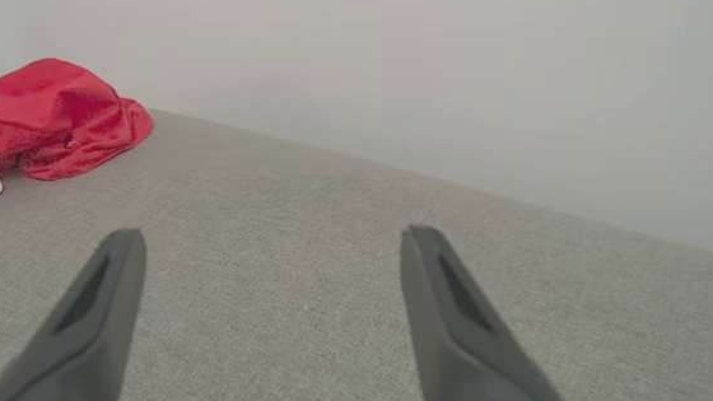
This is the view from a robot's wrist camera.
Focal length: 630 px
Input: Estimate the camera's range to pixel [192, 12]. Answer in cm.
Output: 71.9 cm
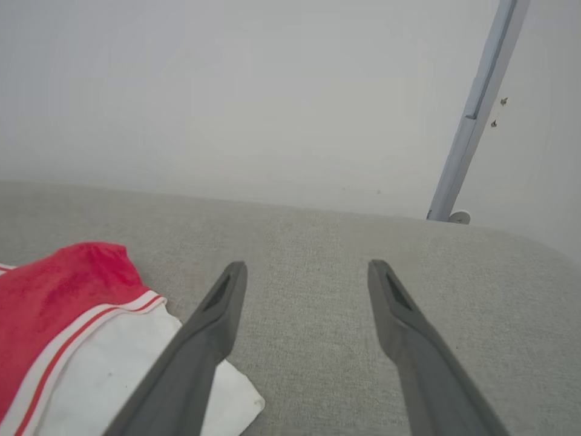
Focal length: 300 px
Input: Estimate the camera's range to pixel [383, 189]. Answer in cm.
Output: 56.1 cm
